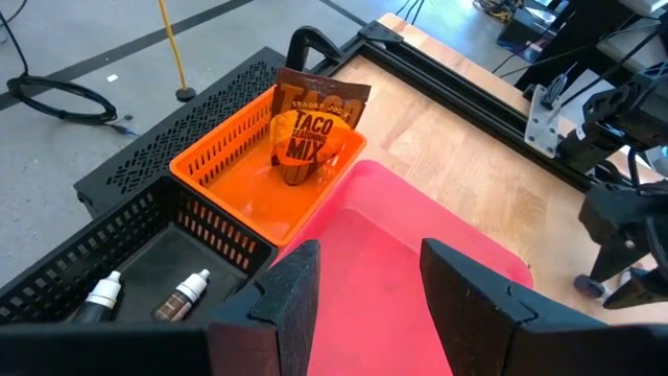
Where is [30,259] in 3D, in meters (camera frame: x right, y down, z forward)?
(-0.883, 0.196, 0.964)

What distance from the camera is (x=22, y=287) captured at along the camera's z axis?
0.20m

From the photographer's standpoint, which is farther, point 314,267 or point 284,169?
point 284,169

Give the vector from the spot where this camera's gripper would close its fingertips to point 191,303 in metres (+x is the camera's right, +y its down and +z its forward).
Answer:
(-0.118, 0.064, 0.140)

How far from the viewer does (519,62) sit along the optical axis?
2.63 meters

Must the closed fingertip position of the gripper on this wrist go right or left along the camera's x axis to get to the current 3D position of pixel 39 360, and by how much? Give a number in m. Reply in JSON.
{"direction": "left", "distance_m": 0.043}

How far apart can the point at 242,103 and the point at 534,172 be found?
60.3cm

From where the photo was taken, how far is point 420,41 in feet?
1.98

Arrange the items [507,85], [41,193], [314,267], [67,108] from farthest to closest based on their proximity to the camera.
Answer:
[67,108]
[41,193]
[507,85]
[314,267]

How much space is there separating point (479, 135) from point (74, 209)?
1.21 m

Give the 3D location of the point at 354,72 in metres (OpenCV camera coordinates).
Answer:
(0.026, -0.175, 0.497)

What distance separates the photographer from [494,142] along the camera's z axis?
0.50 metres

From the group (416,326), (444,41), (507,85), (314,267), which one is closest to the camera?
(314,267)

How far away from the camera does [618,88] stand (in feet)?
1.38

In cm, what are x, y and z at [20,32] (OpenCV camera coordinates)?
(-133.1, -66.6, 141.2)

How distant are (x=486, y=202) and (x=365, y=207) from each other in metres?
0.17

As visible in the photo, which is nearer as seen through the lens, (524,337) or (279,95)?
(524,337)

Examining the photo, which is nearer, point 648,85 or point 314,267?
point 314,267

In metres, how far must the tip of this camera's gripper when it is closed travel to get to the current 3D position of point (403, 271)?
0.24

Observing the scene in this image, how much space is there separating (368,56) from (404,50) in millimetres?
67

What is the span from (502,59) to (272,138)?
280.8 cm

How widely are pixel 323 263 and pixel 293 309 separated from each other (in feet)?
0.81

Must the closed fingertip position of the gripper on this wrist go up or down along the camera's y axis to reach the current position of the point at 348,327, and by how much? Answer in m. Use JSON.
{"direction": "down", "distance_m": 0.097}

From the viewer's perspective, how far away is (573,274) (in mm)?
398

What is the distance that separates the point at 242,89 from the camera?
2.619 ft

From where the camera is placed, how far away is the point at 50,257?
0.670 ft

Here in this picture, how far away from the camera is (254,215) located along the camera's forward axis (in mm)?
319
